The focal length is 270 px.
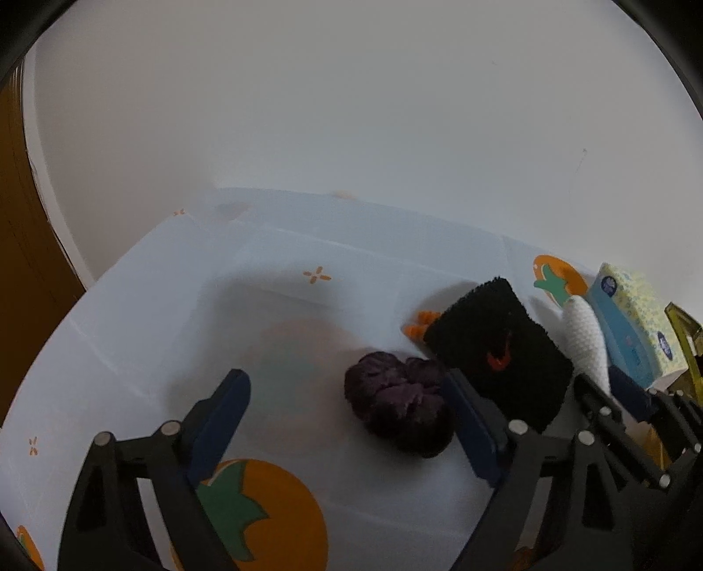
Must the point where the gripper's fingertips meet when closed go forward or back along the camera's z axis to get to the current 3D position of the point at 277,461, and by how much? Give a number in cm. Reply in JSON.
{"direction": "back", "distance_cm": 2.3}

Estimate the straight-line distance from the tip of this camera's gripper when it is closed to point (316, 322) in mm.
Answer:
48

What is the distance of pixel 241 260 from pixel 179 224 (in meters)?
0.125

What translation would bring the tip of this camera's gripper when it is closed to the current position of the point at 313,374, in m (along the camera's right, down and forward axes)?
(-0.019, 0.009, 0.013)

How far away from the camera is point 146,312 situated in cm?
16.3

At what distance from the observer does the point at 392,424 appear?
0.106m

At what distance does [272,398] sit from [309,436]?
29 millimetres

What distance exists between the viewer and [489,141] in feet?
0.671

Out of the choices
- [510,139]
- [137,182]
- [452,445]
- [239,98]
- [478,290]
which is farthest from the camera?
[137,182]

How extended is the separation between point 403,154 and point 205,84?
262mm

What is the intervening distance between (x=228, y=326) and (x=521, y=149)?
301 millimetres

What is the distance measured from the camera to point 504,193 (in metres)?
0.234

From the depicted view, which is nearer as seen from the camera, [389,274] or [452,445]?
[452,445]

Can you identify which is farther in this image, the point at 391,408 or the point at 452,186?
the point at 452,186

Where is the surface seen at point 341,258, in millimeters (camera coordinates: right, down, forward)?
(-5, -30, 218)

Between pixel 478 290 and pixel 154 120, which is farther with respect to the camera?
pixel 154 120

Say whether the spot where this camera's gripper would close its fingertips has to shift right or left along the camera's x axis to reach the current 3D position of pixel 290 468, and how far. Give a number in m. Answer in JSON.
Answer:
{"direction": "left", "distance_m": 0.027}

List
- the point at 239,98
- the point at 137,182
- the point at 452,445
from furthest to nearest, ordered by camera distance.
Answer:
the point at 137,182, the point at 239,98, the point at 452,445

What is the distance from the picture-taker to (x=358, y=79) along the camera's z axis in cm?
19.9

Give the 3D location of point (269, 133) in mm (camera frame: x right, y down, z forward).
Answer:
(-91, -187, 262)

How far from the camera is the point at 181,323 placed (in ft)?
0.525

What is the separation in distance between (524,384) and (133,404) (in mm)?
225

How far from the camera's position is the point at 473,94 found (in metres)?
0.178

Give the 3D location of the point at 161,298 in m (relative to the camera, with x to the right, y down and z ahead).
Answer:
(-0.146, 0.002, 0.175)

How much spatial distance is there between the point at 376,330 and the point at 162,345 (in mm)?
143

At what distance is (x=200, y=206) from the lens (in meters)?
0.285

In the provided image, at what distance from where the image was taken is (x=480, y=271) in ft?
0.712
